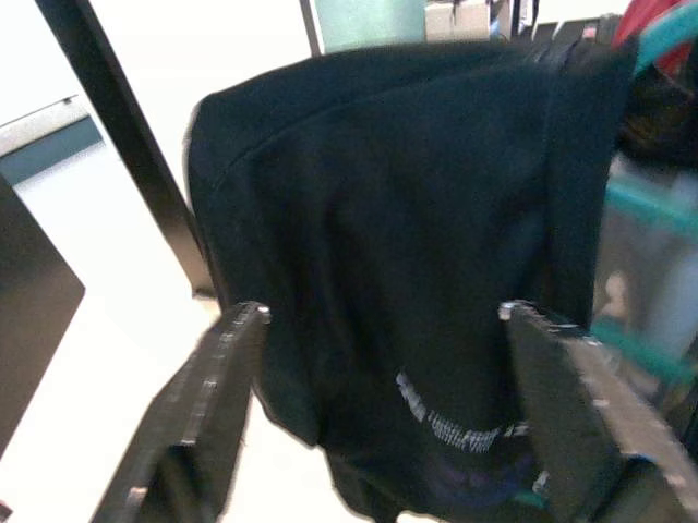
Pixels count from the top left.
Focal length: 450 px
Looking through the camera, the point at (x=610, y=372) is about 76mm away.
The point at (x=172, y=409) has a depth from the camera of 71mm.
The scene depth at the point at (x=636, y=491) is 64mm.
The distance from the camera to the point at (x=566, y=386) is 80mm.
A straight line from the point at (x=636, y=491) to the point at (x=610, y=372) would be 19mm long.
Seen from the camera, the point at (x=674, y=507) lies at a depth of 69mm.
The point at (x=604, y=408) lies at roughly 70mm from the camera.
